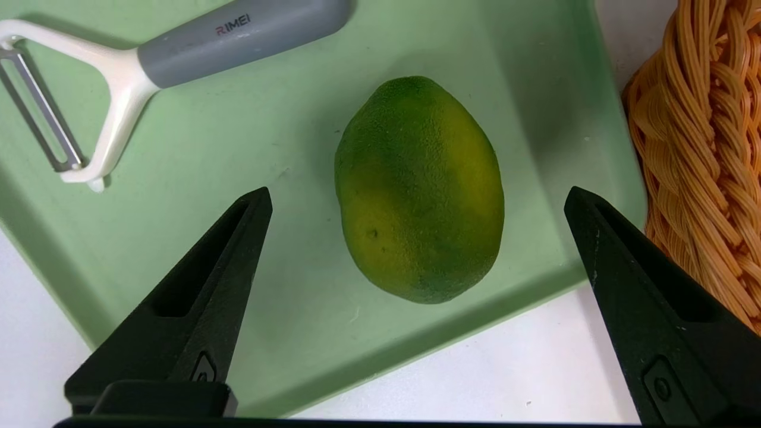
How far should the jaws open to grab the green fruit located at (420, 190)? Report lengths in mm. Around 57 mm, I'd say.
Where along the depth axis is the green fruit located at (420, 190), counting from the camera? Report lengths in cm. 12.3 cm from the camera.
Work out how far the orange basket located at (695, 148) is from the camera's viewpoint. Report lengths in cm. It's roughly 11.0 cm from the lens.
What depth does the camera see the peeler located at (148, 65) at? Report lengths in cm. Somewhere near 15.0 cm.
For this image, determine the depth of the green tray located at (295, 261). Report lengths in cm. About 18.9 cm.
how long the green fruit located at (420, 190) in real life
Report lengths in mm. It's 82 mm long.
